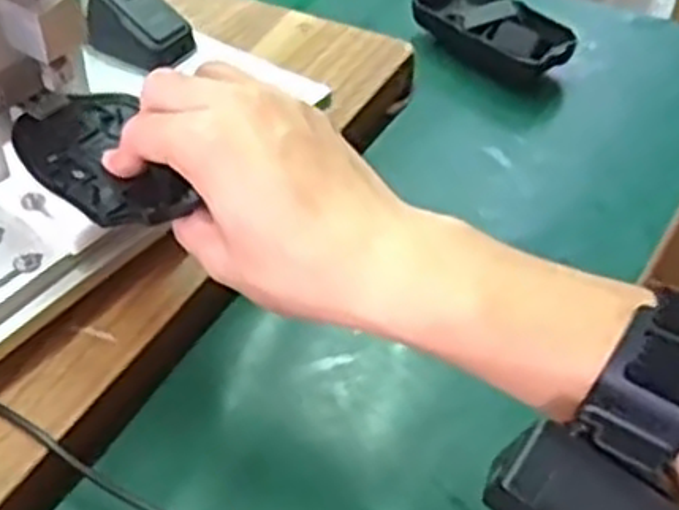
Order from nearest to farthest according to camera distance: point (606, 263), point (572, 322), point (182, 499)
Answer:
point (572, 322) < point (182, 499) < point (606, 263)

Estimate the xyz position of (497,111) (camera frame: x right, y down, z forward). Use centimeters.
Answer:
(9.9, -9.0, 65.0)

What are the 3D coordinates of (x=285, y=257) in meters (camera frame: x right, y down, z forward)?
(-0.021, 0.001, 0.375)

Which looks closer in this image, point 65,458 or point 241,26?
point 65,458

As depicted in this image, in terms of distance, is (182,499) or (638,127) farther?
(638,127)

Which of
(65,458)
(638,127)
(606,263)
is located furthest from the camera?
(638,127)

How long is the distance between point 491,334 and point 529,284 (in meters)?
0.022

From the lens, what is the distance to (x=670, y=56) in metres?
0.683

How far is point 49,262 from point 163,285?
0.059 metres

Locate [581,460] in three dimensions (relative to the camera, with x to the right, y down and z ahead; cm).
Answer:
(8.1, 7.0, 33.2)

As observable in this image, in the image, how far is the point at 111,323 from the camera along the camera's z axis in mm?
463

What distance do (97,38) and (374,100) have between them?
0.584ft

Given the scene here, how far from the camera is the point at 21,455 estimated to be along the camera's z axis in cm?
40.6

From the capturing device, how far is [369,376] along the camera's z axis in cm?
48.3

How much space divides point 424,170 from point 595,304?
0.900ft

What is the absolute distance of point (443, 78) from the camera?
2.183 ft

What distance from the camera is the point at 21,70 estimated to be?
0.453 metres

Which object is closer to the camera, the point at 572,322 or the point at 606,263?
the point at 572,322

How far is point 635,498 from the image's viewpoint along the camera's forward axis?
0.332 metres

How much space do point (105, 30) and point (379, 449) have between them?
0.309 meters

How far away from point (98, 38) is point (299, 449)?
29.3 cm

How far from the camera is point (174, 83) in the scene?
0.420 m

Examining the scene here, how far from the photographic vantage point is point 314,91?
569mm
